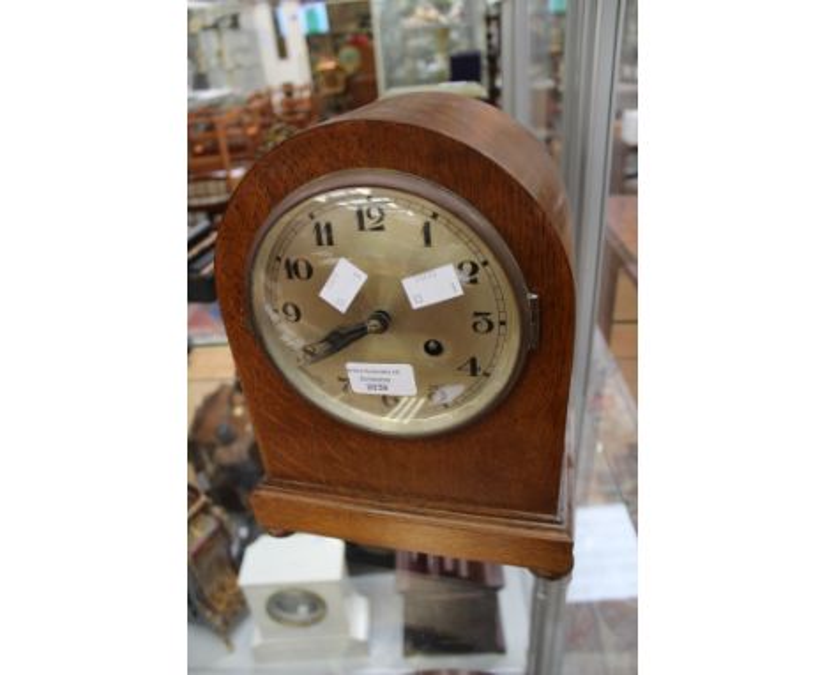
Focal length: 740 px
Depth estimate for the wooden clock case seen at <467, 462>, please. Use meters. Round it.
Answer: It's roughly 0.46 m from the lens.
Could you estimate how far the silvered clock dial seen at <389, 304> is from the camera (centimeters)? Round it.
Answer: Somewhere near 42 cm.
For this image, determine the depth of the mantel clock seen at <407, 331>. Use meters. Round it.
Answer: The depth is 0.43 m.
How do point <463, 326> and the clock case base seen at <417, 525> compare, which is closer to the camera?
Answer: The closer one is point <463, 326>.
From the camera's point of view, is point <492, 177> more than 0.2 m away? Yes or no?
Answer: yes
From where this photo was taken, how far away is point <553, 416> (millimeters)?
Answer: Approximately 430 mm.
